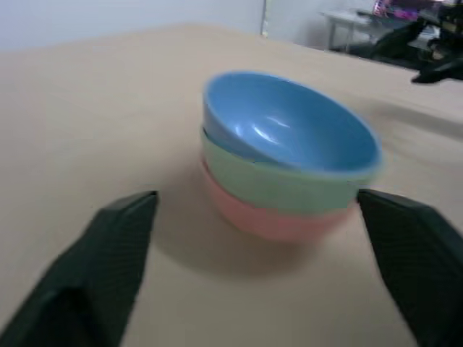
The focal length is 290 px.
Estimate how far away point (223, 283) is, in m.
0.175
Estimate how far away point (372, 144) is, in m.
0.197
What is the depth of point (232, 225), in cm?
20.9
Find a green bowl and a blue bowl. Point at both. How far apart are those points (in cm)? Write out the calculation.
Green bowl: at (268, 186), depth ≈ 16.0 cm
Blue bowl: at (265, 118), depth ≈ 24.3 cm
Offset in the image plane ≈ 5.5 cm
Depth offset = 24.3 - 16.0 = 8.3 cm
Total distance = √(offset in the image plane² + depth offset²) = √(5.5² + 8.3²) = 10.0 cm
